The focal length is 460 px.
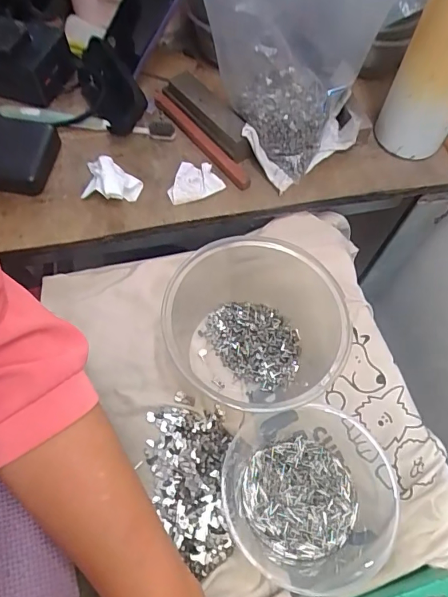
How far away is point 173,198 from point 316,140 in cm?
15.6

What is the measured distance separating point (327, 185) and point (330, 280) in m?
0.123

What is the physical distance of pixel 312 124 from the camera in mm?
438

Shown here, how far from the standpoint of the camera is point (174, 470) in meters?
0.355

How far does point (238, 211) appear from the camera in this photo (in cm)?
44.6

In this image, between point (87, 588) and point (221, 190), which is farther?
point (221, 190)

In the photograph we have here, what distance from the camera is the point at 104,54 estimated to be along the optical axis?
460 millimetres

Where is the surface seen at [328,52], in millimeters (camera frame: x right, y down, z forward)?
(101, -240, 444)

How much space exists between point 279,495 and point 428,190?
0.342 m

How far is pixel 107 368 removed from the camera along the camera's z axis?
394 millimetres

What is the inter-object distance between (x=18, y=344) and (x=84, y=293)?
0.162 metres

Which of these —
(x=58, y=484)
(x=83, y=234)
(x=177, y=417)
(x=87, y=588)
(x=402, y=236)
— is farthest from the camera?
(x=402, y=236)

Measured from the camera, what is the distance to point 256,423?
0.377 m

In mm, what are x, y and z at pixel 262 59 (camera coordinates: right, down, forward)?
(34, -212, 405)

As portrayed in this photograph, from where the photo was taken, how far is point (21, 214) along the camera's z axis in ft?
1.427

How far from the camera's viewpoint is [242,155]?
455 mm

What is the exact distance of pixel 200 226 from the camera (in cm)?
45.1

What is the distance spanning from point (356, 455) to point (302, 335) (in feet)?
0.364

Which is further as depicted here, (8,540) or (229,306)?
(229,306)

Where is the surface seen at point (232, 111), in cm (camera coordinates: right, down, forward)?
(0.9, -18.8, 45.8)

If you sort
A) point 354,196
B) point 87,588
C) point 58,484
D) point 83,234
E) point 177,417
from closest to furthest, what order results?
1. point 58,484
2. point 87,588
3. point 177,417
4. point 83,234
5. point 354,196

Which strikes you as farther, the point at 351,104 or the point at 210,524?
the point at 351,104

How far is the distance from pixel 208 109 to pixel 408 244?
0.299m
